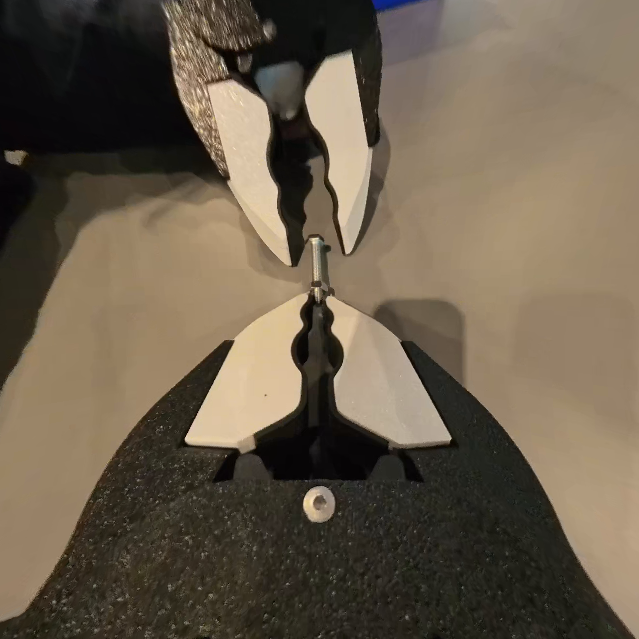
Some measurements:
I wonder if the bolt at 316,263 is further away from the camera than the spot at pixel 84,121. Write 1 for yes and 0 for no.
0
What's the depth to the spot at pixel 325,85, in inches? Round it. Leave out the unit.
5
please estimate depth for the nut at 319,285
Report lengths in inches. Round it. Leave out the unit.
6
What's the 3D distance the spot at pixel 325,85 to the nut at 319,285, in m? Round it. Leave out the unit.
0.10
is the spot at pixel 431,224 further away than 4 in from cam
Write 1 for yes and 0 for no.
1
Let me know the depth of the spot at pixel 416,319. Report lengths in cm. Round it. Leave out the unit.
15
